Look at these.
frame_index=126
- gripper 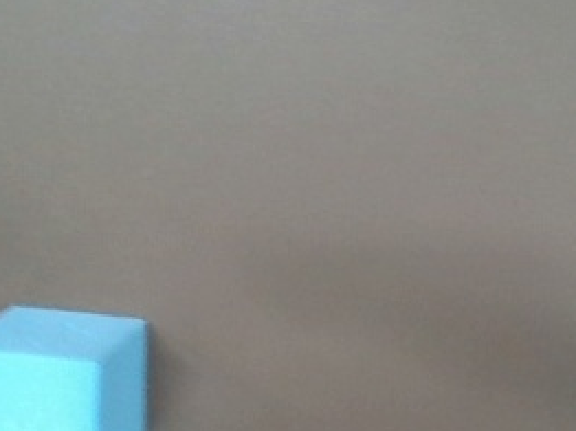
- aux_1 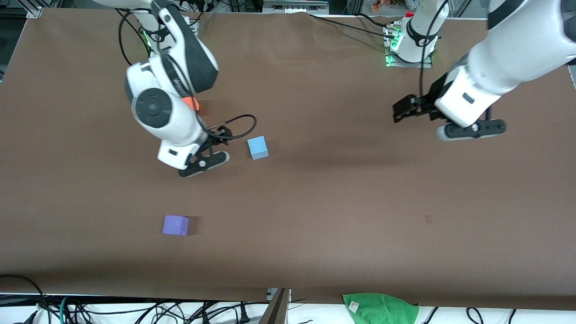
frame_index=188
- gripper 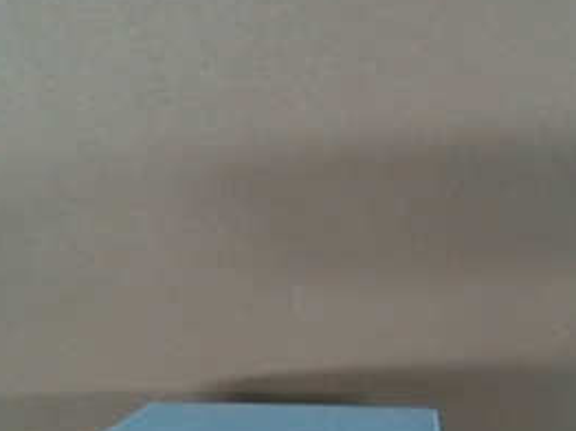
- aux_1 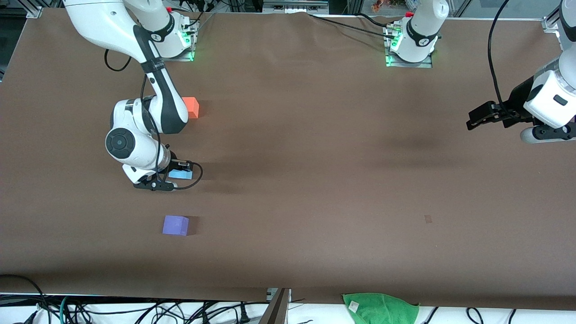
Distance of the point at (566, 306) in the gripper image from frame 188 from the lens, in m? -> ~0.200 metres
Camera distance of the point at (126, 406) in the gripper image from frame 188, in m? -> ~0.209 metres
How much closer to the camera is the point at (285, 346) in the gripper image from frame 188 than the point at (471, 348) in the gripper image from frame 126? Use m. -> 0.159 metres
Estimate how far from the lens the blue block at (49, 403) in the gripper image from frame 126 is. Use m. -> ~0.326 metres
